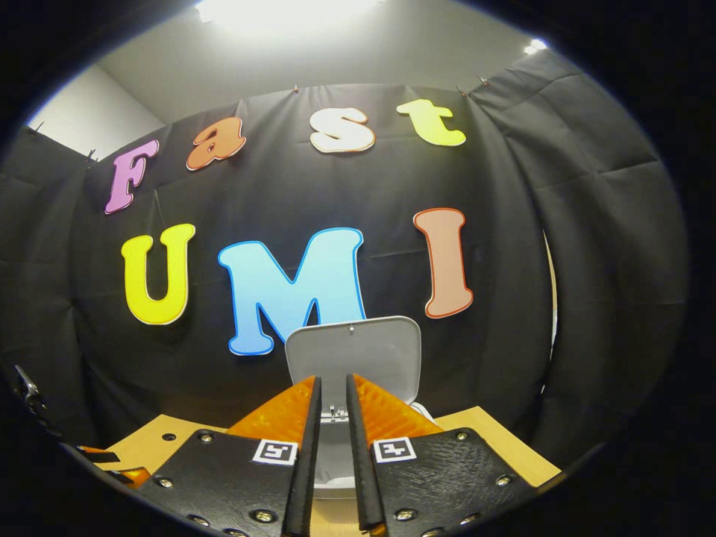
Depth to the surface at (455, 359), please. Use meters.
0.571 m.
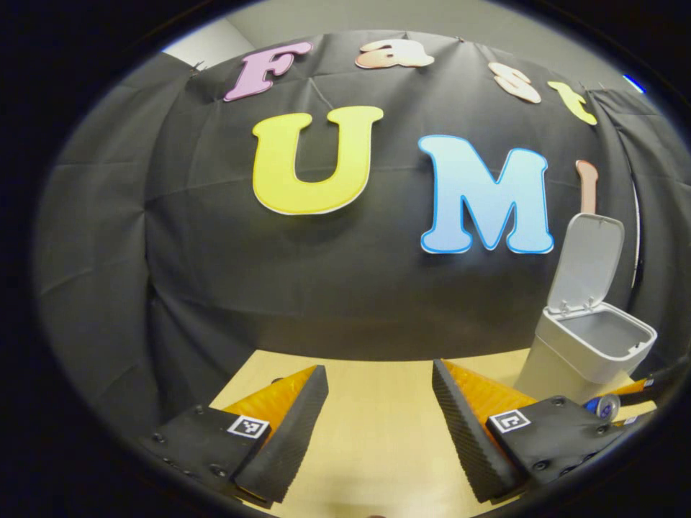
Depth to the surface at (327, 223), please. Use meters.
0.543 m.
